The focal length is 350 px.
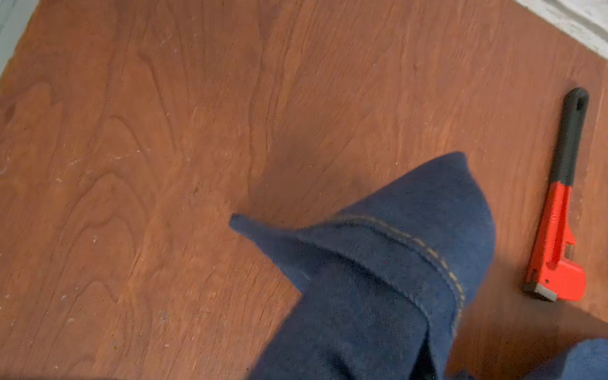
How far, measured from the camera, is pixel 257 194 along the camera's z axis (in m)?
0.31

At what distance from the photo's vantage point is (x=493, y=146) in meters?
0.34

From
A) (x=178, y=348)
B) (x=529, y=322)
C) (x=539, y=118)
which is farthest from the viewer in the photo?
(x=539, y=118)

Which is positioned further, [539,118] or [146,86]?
[539,118]

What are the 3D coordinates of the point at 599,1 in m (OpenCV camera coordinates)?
(0.315, -0.189, 0.336)

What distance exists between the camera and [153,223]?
29.8cm

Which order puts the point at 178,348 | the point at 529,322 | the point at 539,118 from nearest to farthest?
the point at 178,348, the point at 529,322, the point at 539,118

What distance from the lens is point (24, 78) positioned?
12.13 inches

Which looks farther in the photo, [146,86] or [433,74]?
[433,74]

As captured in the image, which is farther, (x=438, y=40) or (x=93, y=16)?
(x=438, y=40)

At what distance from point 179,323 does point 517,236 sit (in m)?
0.32

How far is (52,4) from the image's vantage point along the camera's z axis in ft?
1.05

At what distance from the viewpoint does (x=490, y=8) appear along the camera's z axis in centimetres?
36.7

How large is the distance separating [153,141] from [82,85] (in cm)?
6.2

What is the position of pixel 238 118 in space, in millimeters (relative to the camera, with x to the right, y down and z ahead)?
(-51, -54, 318)

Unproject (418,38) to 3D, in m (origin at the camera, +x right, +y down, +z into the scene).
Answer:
(0.118, -0.142, 0.350)

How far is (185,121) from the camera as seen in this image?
0.31 metres

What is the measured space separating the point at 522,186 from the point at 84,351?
1.333ft

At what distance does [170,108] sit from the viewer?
31.4 cm

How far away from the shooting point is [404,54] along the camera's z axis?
0.35m

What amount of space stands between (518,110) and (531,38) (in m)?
0.08

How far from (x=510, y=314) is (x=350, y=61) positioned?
0.920 feet

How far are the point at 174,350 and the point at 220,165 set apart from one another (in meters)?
0.14
